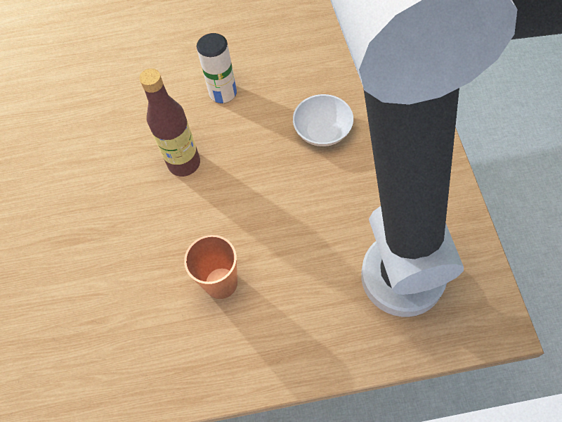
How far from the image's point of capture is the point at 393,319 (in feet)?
2.849

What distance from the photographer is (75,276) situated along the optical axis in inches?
36.67

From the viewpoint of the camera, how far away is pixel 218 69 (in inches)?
38.83

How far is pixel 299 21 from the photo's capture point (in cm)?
115.5

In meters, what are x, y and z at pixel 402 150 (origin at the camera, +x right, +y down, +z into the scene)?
(0.104, -0.051, 0.484)

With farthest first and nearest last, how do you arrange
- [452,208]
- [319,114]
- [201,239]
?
[319,114]
[452,208]
[201,239]

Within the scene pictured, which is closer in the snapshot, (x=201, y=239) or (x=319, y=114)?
(x=201, y=239)

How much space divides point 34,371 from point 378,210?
22.43 inches

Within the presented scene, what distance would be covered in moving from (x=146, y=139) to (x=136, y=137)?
0.020 meters

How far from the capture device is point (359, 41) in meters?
0.338

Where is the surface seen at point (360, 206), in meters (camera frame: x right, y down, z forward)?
(0.134, -0.008, 0.958)

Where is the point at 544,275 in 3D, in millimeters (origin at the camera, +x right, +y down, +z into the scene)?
(750, 183, 1623)

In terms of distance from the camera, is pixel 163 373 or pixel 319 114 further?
pixel 319 114

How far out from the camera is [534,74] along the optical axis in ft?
6.378

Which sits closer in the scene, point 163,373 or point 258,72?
point 163,373

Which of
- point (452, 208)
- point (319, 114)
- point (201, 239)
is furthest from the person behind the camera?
point (319, 114)

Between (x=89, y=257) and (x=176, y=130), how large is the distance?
260mm

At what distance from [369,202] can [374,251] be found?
0.109 metres

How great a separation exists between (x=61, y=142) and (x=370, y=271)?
2.014 ft

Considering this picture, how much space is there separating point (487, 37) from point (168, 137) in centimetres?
62.9

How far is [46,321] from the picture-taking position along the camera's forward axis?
900 millimetres

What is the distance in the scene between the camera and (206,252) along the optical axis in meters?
0.869

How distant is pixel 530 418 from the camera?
306mm
